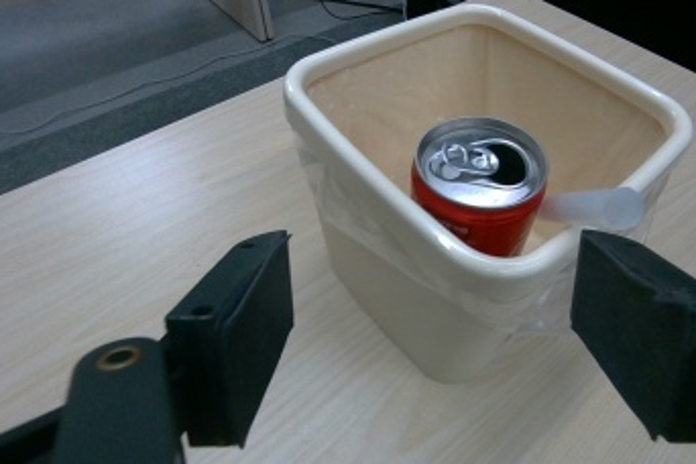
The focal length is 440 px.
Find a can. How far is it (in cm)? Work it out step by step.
Position in the image: (479, 186)
Edge pixels: (415, 152), (538, 206)
Size in pixels = sqrt((538 - 415)^2 + (206 - 152)^2) = 134 px
True size ≈ 5.3 cm
Distance = focal length * true size / size in pixels = 440 * 5.3 / 134 = 17.4 cm
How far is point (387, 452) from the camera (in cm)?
25.2
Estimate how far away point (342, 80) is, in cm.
23.9
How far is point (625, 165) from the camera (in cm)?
25.1
